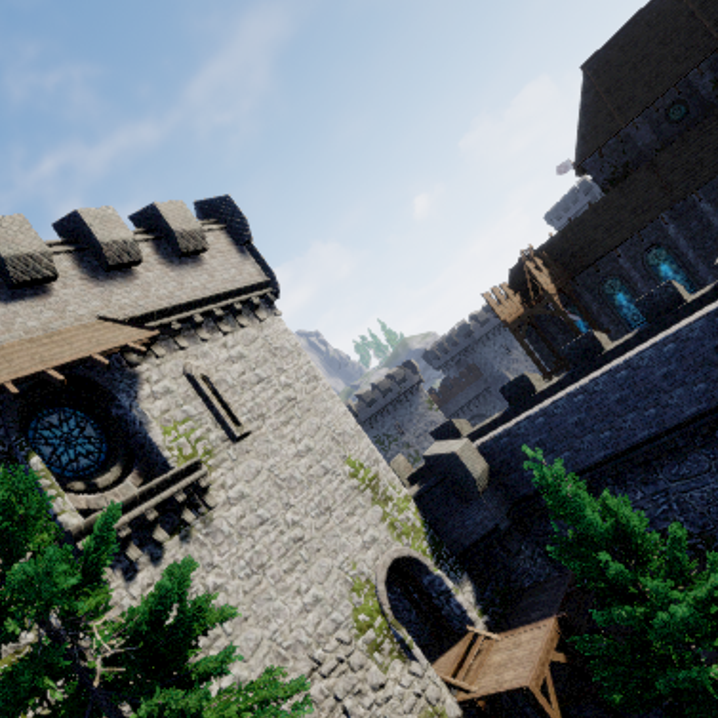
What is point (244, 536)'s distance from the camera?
1549 cm

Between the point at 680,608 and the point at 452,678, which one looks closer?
the point at 680,608

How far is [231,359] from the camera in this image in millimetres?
19152

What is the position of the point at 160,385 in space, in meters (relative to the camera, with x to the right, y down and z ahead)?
(-5.56, 0.79, 16.49)

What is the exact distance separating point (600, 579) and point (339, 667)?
277 inches

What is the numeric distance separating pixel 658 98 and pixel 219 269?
114ft

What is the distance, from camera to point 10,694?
6465 millimetres

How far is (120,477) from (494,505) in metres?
13.7

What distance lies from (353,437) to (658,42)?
122 feet

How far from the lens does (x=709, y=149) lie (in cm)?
4110

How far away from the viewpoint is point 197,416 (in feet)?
55.0

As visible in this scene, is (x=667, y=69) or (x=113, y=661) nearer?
(x=113, y=661)

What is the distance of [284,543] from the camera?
642 inches

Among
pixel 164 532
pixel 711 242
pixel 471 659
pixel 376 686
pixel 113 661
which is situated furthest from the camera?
pixel 711 242

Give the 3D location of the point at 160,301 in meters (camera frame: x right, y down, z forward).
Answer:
(-5.92, -1.61, 17.84)

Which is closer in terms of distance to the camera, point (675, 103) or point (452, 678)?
point (452, 678)

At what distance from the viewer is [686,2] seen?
144 ft

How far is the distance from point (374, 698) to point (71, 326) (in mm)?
12355

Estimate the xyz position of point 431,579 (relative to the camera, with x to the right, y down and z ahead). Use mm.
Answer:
(2356, 7446, 19919)

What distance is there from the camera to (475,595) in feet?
68.5

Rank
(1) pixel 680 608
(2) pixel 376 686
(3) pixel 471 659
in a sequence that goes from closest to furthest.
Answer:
(1) pixel 680 608 < (2) pixel 376 686 < (3) pixel 471 659

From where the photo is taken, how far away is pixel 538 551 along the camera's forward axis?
23.9 meters

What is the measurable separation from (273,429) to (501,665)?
976 cm
